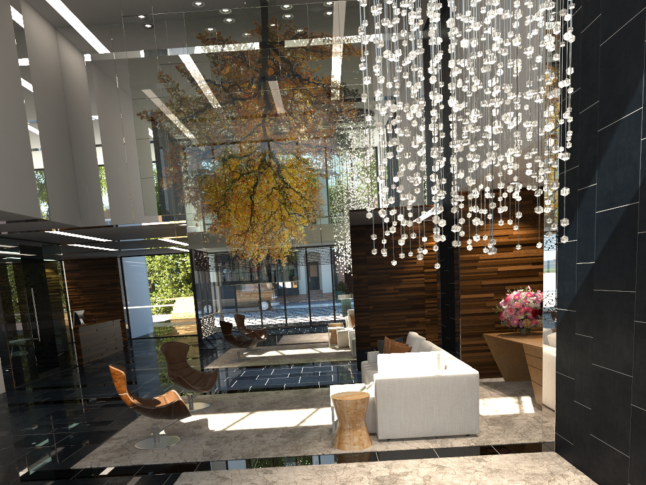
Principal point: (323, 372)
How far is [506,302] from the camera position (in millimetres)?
7469

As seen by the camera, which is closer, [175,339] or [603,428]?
[603,428]

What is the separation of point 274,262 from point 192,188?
168 cm

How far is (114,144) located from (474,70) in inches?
306

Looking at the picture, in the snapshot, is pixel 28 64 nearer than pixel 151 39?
Yes

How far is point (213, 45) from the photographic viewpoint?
316 inches

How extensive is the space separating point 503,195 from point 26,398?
852cm

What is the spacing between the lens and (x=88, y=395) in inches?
359

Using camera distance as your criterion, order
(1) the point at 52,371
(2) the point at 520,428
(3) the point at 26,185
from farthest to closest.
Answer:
1. (1) the point at 52,371
2. (3) the point at 26,185
3. (2) the point at 520,428

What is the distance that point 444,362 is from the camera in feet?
18.5

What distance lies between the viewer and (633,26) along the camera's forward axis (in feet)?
11.0

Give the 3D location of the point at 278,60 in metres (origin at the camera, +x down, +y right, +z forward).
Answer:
(-4.63, -0.66, 8.05)

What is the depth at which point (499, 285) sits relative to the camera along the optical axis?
26.8 feet

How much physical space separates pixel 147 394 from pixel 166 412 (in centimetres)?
335

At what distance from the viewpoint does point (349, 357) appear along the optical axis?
384 inches

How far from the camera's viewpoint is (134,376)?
35.4 feet

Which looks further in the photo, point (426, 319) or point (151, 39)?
point (426, 319)

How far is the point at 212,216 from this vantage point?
8435 millimetres

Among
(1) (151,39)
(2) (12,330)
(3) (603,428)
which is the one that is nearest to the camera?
(3) (603,428)

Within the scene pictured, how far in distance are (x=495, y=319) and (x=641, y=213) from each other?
16.0 ft

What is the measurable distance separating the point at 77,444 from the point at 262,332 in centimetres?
419

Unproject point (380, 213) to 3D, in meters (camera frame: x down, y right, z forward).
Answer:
(-0.94, 0.34, 3.21)

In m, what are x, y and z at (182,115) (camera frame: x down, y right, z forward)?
(-3.88, -2.12, 8.19)
